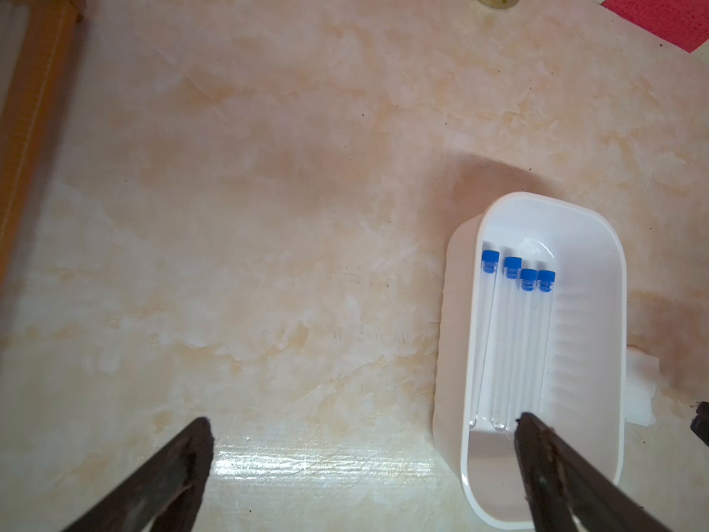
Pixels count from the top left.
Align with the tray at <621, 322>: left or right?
Right.
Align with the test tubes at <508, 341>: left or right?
Right.
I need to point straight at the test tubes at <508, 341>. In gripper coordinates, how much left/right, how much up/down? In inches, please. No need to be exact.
Right 6 inches and down 5 inches.
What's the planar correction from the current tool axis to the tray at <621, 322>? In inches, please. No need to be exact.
Right 9 inches and down 3 inches.
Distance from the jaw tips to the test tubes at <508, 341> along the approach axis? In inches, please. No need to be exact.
7 inches.
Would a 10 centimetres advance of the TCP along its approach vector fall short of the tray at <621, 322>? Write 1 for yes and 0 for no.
1
